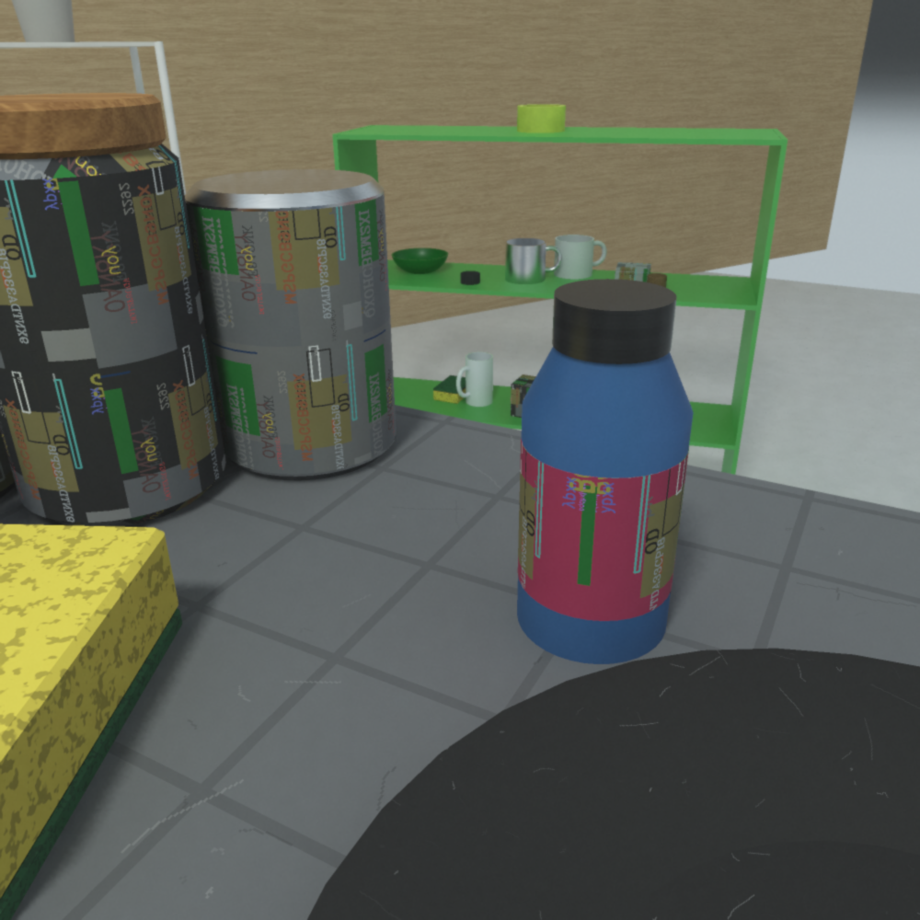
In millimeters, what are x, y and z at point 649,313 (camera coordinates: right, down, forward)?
(44, -34, 192)

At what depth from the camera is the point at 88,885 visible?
16.9 cm

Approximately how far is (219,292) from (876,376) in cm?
313.0

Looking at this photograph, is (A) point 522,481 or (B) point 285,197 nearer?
(A) point 522,481

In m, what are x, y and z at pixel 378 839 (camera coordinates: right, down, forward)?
(-0.016, 0.073, 0.158)

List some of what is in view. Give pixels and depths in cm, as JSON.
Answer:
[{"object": "can", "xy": [296, 318], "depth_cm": 29.4}, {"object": "jar", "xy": [100, 314], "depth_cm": 26.0}]

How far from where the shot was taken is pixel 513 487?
32.1 centimetres

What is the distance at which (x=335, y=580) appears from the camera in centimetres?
26.5

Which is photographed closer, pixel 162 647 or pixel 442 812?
pixel 442 812

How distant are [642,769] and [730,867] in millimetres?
25

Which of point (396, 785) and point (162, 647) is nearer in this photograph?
point (396, 785)

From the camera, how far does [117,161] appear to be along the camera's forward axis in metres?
0.250

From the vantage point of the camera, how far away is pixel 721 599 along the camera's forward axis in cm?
25.4

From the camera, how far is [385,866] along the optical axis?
0.154 metres

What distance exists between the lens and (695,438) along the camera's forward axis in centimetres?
178.4

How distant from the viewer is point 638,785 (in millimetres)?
177

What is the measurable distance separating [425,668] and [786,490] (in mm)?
168

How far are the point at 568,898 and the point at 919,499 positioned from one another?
2.341 m
